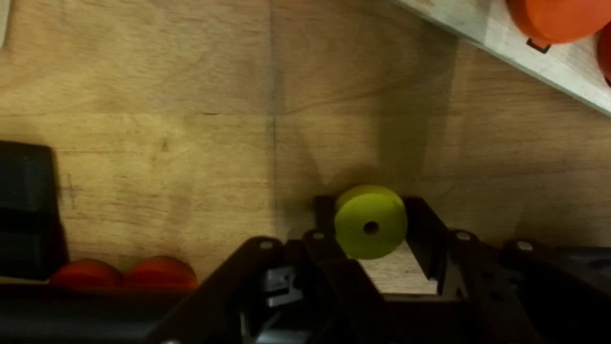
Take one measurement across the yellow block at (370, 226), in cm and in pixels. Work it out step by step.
Actual span: about 3.5 cm
Endpoints: (365, 184), (375, 258)
Span in the image = sqrt((375 - 365)^2 + (258 - 184)^2) = 75 px
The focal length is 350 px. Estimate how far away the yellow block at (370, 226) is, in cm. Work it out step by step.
Depth = focal length * actual span / span in the image = 350 * 3.5 / 75 = 16.3 cm
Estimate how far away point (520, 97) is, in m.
0.151
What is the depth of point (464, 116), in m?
0.154
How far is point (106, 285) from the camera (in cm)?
16.8
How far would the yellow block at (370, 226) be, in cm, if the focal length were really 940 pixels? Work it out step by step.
Depth = focal length * actual span / span in the image = 940 * 3.5 / 75 = 43.9 cm
